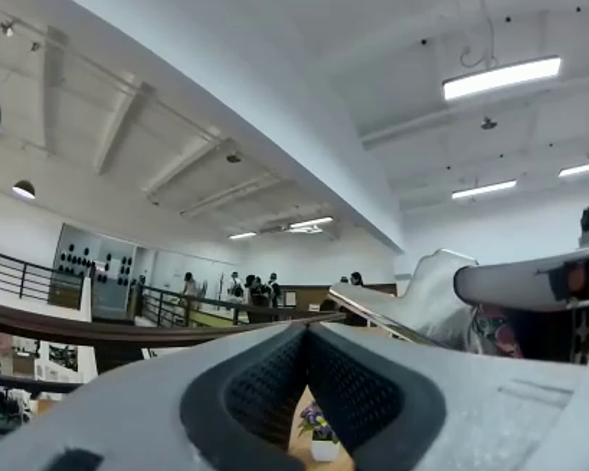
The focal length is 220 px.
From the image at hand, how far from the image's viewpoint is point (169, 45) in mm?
795

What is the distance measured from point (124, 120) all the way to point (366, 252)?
6.162m

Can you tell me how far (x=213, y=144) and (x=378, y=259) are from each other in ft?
15.377

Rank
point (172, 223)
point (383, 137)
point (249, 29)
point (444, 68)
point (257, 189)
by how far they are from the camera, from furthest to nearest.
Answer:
1. point (172, 223)
2. point (257, 189)
3. point (383, 137)
4. point (444, 68)
5. point (249, 29)

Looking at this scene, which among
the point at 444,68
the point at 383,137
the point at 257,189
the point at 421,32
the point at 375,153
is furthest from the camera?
the point at 257,189

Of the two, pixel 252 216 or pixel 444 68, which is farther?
pixel 252 216

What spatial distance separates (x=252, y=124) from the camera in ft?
4.140

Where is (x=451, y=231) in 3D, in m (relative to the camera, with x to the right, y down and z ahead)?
(3.799, -0.048, 4.561)

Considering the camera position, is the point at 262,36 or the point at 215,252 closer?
the point at 262,36

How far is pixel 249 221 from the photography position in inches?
261.42

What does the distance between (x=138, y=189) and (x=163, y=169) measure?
1754mm

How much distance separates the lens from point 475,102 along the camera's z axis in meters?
2.091

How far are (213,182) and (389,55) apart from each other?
4365 mm

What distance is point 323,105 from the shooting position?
7.494 feet

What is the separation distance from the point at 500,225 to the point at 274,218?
5.888 m

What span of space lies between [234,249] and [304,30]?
6.340 metres

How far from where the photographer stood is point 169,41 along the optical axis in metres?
0.793

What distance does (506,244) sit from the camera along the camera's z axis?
3737 millimetres

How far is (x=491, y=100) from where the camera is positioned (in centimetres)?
197.7

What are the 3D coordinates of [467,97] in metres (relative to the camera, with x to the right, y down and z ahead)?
(2.342, -1.849, 2.103)

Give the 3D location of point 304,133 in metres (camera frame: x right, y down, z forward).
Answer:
(0.083, -0.904, 1.797)

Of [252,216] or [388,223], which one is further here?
[252,216]

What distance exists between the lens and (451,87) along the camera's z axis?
4.590 feet
